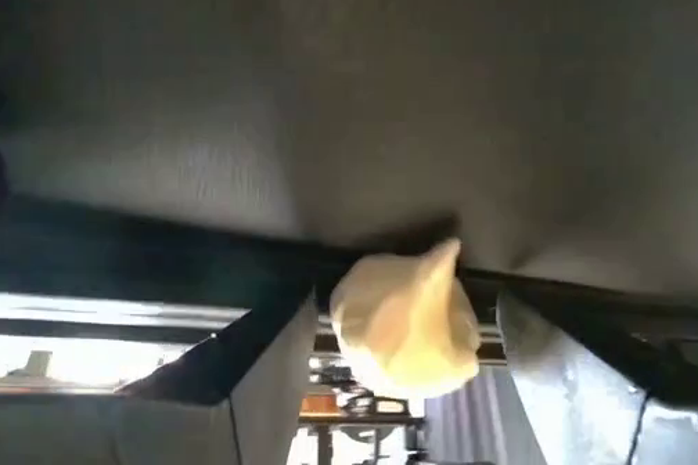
L/R of the dark rail at column 141, row 244 w.r.t. gripper: Left
the whitish garlic bulb at column 403, row 318 distance from lens: 9.4 cm
the dark rail at column 141, row 244 vertical offset from gripper line, gripper frame: 1.7 cm up
